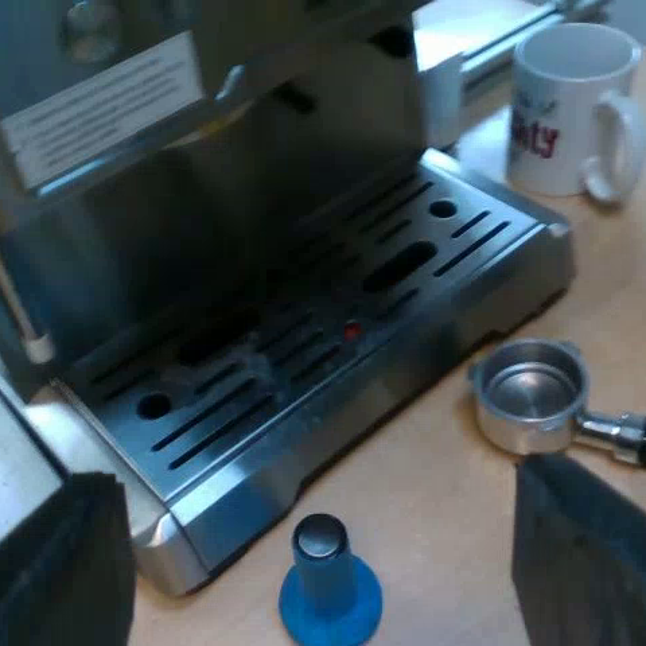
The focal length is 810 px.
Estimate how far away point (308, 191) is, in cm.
51.5
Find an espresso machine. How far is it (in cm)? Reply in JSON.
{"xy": [260, 175], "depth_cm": 48.1}
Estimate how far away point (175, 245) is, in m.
0.46
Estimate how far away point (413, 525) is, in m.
0.43
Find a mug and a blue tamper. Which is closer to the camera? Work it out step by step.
Mug: at (564, 106), depth: about 55.2 cm
Blue tamper: at (330, 592), depth: about 36.7 cm
Depths: 36.7 < 55.2
Answer: blue tamper
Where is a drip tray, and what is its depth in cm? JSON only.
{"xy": [330, 337], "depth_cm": 45.3}
